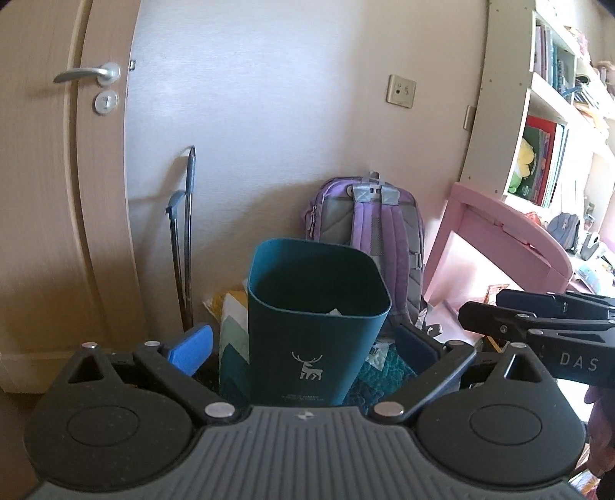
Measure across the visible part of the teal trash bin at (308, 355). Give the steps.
Physical size ≈ 20.0 cm
Edges: (248, 322), (383, 322)
Size in the image = 383 − 248 = 135 px
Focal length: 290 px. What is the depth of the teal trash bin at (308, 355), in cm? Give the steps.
Depth = focal length × physical size / size in the image = 290 × 20.0 / 135 = 43.0 cm
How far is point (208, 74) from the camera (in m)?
0.568
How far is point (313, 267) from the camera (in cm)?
60.0
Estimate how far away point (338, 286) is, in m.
0.609
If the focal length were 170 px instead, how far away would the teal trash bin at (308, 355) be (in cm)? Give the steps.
Depth = focal length × physical size / size in the image = 170 × 20.0 / 135 = 25.2 cm
